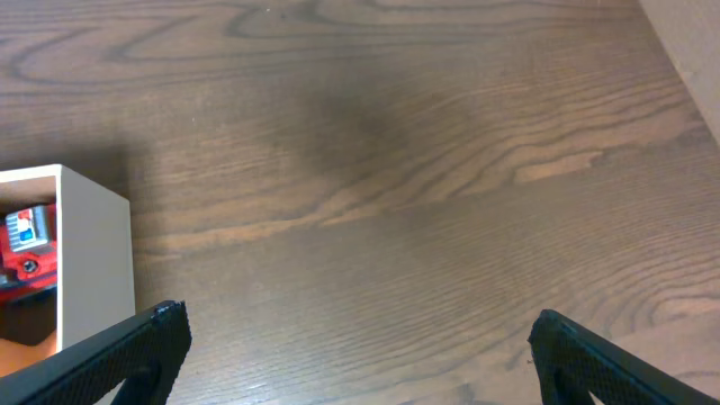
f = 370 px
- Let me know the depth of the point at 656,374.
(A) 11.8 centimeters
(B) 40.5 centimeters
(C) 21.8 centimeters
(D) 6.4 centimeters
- D
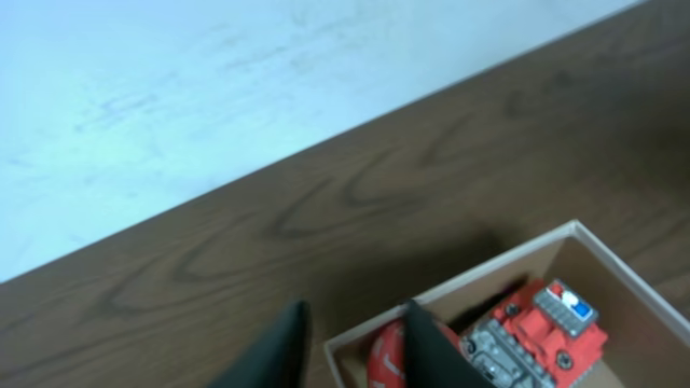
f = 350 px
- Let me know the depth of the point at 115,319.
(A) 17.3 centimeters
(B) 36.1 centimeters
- B
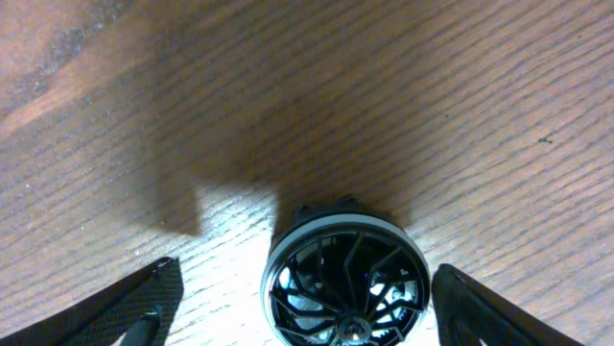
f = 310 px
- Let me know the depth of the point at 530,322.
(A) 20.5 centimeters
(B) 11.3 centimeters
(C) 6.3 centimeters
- C
